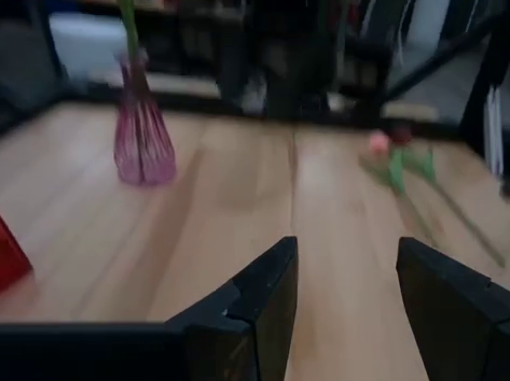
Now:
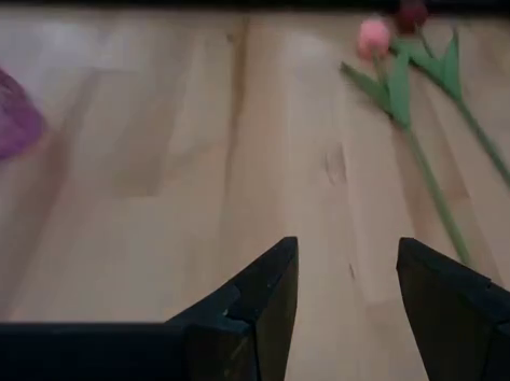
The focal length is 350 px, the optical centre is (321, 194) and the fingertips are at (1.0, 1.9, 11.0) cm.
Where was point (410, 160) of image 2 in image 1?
[406, 209]
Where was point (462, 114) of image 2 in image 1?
[436, 189]
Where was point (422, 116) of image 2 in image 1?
[411, 188]
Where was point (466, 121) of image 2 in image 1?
[439, 192]
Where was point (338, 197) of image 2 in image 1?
[361, 227]
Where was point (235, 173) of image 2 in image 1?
[297, 208]
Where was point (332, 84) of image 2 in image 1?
[354, 168]
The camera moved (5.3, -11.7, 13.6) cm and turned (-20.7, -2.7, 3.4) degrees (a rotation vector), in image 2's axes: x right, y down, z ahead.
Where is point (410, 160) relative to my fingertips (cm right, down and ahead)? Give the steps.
Same point in image 1: (406, 209)
Lens distortion: small
Corrected for the turn = (406, 209) rotated by (20.7, 2.7, -3.4) degrees = (426, 72)
Parallax in y = 72 - 160 = -88 px
Pixels from centre = 72 - 194 = -122 px
Depth = (focal length * move down - pixels from centre * move ahead) / parallax = (350 * (-11.7) - (-122) * 13.6) / (-88) = (-4095 - (-1659.2)) / (-88) = -2435.8 / (-88) = 27.7 cm
Right of the camera = (x - centre x) * depth / focal length = (410 - 321) * 27.7 / 350 = 7.0 cm
Down from the camera = (y - centre y) * depth / focal length = (160 - 194) * 27.7 / 350 = -2.7 cm
From the fingertips = (right, down, depth) - fingertips = (7.0, -2.7, 27.7) - (1.0, 1.9, 11.0) = (6.0, -4.6, 16.7) cm
Would closing now pinch that exact spot? no
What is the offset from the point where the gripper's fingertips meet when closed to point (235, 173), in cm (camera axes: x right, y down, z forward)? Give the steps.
Same point in image 1: (297, 208)
Lens distortion: small
Corrected for the turn = (297, 208) rotated by (20.7, 2.7, -3.4) degrees = (310, 79)
Parallax in y = 79 - 173 = -94 px
Pixels from centre = 79 - 194 = -115 px
Depth = (focal length * move down - pixels from centre * move ahead) / parallax = (350 * (-11.7) - (-115) * 13.6) / (-94) = (-4095 - (-1564)) / (-94) = -2531 / (-94) = 26.9 cm
Right of the camera = (x - centre x) * depth / focal length = (235 - 321) * 26.9 / 350 = -6.6 cm
Down from the camera = (y - centre y) * depth / focal length = (173 - 194) * 26.9 / 350 = -1.6 cm
From the fingertips = (right, down, depth) - fingertips = (-6.6, -1.6, 26.9) - (1.0, 1.9, 11.0) = (-7.6, -3.5, 15.9) cm
Would closing now pinch that exact spot? no
